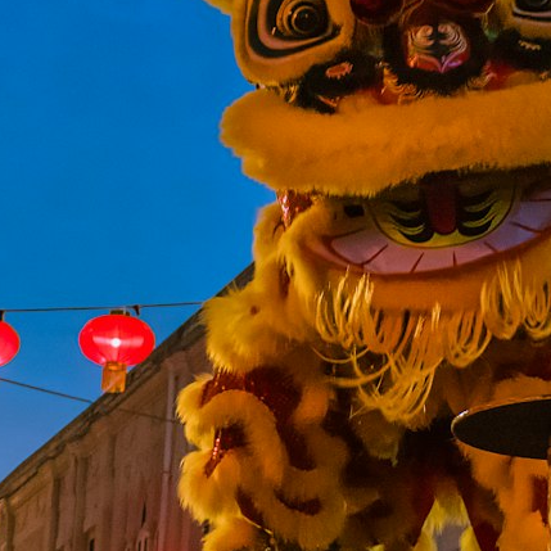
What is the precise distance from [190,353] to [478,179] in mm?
18688

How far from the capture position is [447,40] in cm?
680

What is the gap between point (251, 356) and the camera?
747 cm

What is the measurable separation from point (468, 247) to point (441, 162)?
466 mm

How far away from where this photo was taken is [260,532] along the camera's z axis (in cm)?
741

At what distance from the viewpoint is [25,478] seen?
3644cm

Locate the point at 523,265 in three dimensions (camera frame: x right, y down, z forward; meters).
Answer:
(1.04, -0.04, 6.71)

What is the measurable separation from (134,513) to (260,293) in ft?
68.4

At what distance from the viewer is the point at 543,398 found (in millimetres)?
5508

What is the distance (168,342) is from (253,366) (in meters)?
18.7

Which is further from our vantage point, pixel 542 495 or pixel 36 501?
pixel 36 501

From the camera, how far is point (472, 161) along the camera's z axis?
6.50 m

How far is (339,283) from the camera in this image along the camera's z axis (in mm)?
6977

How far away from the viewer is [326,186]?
6.71m

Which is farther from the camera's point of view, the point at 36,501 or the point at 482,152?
the point at 36,501

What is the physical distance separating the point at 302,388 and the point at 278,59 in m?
1.54

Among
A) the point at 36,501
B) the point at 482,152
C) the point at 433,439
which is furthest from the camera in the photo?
the point at 36,501

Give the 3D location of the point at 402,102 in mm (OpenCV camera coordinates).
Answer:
(540, -737, 6763)

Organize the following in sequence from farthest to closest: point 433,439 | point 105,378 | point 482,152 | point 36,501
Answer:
point 36,501
point 105,378
point 433,439
point 482,152

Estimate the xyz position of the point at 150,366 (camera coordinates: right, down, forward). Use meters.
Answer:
(-2.13, 1.56, 27.20)

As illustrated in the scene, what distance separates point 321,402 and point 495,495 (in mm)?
929

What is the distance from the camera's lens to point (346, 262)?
7.00m

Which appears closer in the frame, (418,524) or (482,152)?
(482,152)
